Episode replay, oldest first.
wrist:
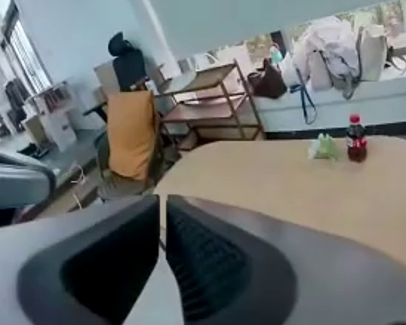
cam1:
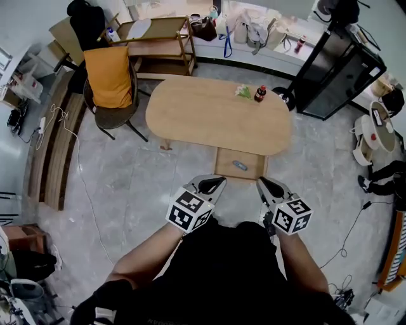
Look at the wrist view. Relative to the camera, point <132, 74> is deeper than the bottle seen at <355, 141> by 1.0 m.
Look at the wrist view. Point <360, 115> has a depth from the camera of 1.2 m.
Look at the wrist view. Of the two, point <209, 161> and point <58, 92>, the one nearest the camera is point <209, 161>.
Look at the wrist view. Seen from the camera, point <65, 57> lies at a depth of 2.3 m.
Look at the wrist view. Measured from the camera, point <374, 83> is 1.1 m away.
